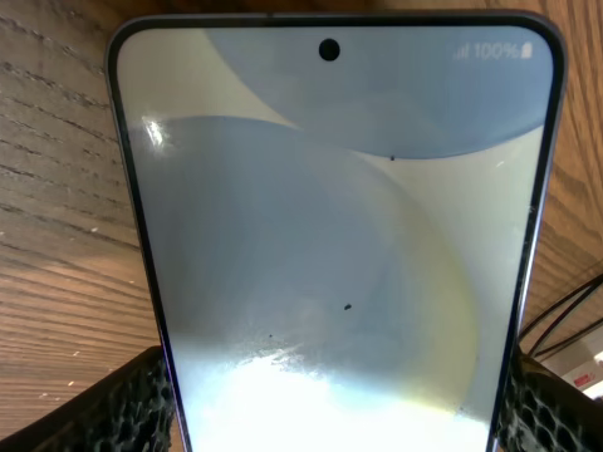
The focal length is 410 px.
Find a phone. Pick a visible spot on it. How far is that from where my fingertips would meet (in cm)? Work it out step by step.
Where the fingertips would meet: at (341, 371), depth ≈ 9.5 cm
Phone: at (337, 137), depth ≈ 7.1 cm
Forward = object depth - fingertip depth = 7.1 - 9.5 = -2.4 cm
Right of the fingertips ≈ 0.0 cm
Down from the fingertips ≈ -4.9 cm
Distance = √(forward² + right² + down²) = √((-2.4)² + 0.0² + (-4.9)²) = 5.5 cm
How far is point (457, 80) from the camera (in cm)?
6.7
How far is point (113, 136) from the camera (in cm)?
9.3
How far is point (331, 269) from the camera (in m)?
0.080
